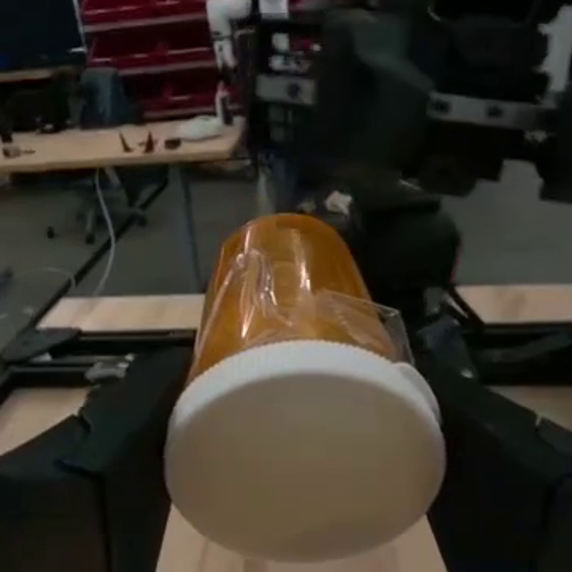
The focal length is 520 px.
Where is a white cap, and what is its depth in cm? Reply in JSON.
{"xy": [307, 458], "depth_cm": 7.6}
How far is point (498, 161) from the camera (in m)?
0.22
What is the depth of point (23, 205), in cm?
411.9
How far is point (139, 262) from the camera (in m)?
2.83
